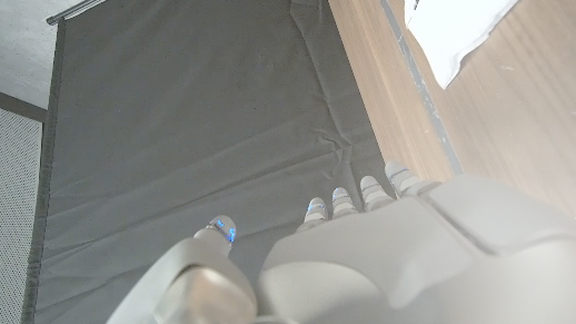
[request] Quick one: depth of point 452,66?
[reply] 17.8 cm
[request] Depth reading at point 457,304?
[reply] 4.8 cm
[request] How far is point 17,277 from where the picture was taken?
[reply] 66.3 cm
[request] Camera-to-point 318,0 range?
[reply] 64.1 cm
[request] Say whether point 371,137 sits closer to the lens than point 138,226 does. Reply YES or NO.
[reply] YES
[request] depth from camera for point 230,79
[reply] 63.9 cm
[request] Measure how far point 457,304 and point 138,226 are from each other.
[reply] 66.1 cm
